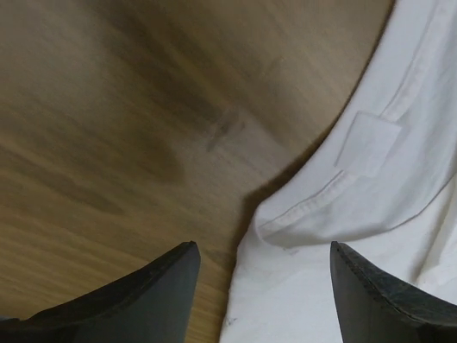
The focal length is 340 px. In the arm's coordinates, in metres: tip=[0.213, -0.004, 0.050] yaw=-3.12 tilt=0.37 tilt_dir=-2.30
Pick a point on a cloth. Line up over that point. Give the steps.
Cloth: pixel (428, 173)
Where the gripper would land: (246, 198)
Gap right in the picture ≈ 0.110 m
Gap up in the picture ≈ 0.001 m
Picture right, in the arm's axes = (cos(yaw), sin(yaw)) = (cos(-3.12), sin(-3.12)) = (-1.000, -0.022)
Picture up, in the arm's axes = (-sin(yaw), cos(yaw)) = (0.022, -1.000)
Move = gap right × picture right + gap up × picture up = 0.110 × (-1.000, -0.022) + 0.001 × (0.022, -1.000) = (-0.110, -0.003) m
New position = tip + move = (0.213, -0.004) + (-0.110, -0.003) = (0.103, -0.007) m
Distance to move = √((-0.110)² + (-0.003)²) = 0.110 m
Lined up to begin with (within 0.02 m)? 0.110 ≥ 0.02, so no
